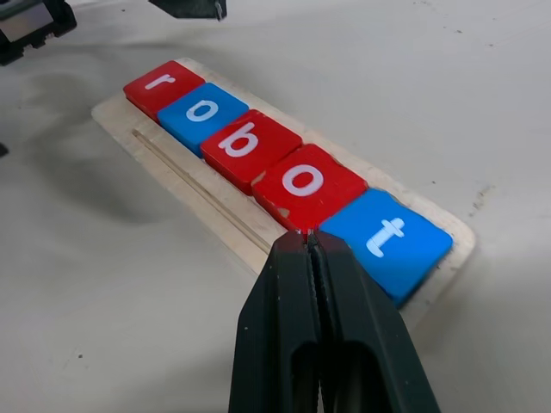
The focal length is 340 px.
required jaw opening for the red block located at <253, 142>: 0.032 m
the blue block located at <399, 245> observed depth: 0.106 m
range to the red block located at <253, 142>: 0.136 m
